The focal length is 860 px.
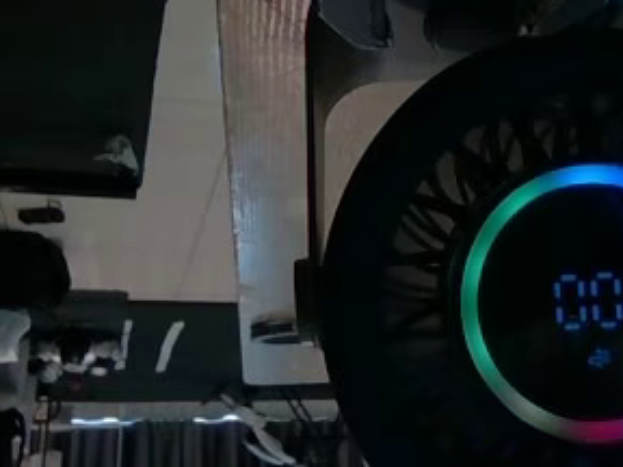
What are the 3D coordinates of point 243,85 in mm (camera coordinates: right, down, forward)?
(-26, -58, 337)

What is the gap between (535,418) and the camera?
0.139m

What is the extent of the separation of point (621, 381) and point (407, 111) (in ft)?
0.182

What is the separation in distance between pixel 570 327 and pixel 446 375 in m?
0.021

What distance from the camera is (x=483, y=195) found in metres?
0.132

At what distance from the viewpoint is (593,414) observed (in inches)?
5.50

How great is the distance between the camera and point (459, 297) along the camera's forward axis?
13.5cm

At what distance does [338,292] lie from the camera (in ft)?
0.454

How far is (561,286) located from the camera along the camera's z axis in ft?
0.440

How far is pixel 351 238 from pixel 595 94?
0.044m

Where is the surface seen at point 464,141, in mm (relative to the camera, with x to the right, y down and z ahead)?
(23, -14, 131)

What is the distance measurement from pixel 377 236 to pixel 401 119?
1.8cm

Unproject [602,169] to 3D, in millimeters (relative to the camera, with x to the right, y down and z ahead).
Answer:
(45, -10, 132)

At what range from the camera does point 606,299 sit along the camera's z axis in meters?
0.136

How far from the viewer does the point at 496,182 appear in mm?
131

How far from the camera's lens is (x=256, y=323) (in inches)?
27.75
